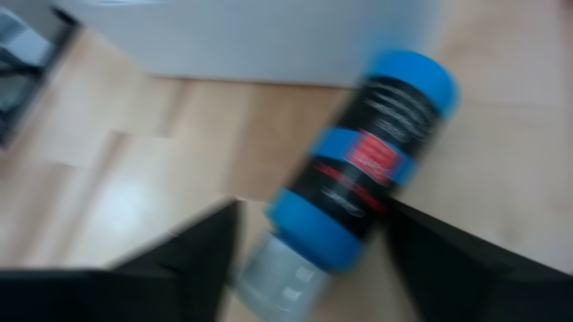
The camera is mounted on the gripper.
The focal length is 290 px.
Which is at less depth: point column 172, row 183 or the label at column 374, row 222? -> the label at column 374, row 222
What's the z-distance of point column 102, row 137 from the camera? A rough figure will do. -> 17 cm
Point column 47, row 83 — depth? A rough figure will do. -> 22 cm
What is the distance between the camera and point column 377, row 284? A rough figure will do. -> 10 cm
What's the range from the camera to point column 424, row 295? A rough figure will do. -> 8 cm
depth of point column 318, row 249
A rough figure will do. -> 8 cm
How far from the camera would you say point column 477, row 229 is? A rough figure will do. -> 9 cm
